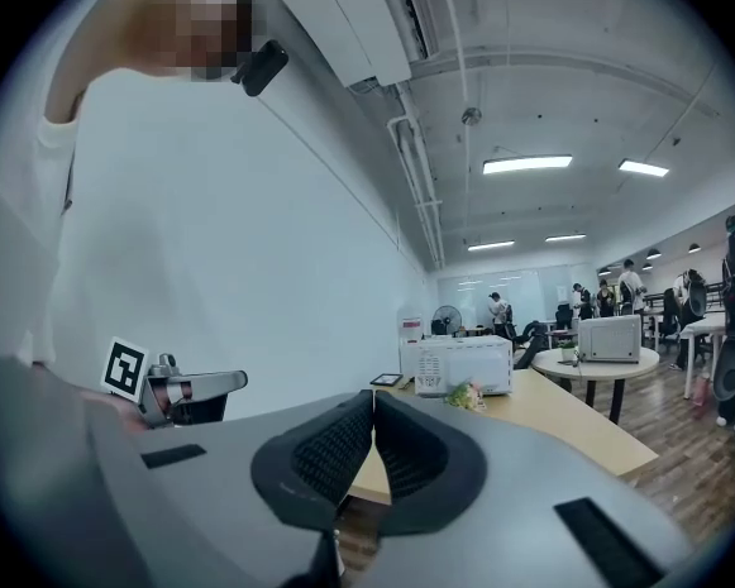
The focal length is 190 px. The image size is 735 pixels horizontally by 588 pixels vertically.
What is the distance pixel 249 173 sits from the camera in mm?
615

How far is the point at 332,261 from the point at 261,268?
1.633 feet

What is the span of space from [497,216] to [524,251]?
1.331 meters

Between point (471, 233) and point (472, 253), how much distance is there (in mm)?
599

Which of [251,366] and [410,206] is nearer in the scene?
[251,366]

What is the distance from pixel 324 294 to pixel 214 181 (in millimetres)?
707

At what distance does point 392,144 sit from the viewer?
2382 mm

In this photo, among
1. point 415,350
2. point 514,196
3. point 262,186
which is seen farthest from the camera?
point 514,196

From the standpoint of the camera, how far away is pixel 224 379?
204 mm

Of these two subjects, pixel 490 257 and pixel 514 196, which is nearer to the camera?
pixel 514 196

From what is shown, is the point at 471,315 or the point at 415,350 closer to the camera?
the point at 415,350

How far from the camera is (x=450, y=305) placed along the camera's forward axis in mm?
5293

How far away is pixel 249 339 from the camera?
0.588 metres

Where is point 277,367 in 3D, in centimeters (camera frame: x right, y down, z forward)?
(-34.9, 28.3, 67.7)

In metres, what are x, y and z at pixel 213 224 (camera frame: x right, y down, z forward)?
(-0.489, -0.221, 0.495)

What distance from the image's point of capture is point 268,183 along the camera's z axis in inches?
27.78

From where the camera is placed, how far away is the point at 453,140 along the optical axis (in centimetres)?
226.8

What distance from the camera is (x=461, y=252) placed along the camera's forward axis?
17.381ft

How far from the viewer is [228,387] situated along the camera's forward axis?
0.675 feet

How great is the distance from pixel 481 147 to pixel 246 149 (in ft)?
10.959

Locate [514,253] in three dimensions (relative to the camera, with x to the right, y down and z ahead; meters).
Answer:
(4.236, -1.190, 4.653)

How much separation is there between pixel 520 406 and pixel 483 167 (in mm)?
2485

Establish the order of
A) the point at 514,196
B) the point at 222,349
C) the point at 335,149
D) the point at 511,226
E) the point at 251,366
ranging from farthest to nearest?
the point at 511,226, the point at 514,196, the point at 335,149, the point at 251,366, the point at 222,349
